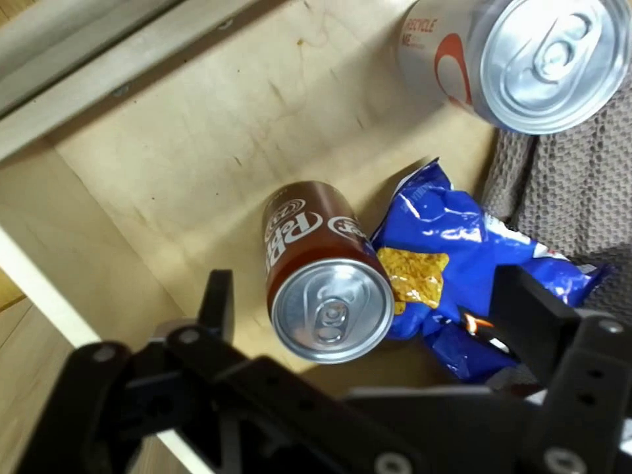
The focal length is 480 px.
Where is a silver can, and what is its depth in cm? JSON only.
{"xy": [519, 62], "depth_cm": 17.5}
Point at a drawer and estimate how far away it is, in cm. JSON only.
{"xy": [189, 151], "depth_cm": 28.6}
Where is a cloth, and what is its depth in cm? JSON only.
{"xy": [604, 151], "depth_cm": 24.8}
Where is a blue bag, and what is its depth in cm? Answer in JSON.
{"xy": [463, 263], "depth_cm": 27.4}
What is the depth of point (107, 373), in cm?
10.1
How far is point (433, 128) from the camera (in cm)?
28.5
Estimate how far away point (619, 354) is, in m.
0.106
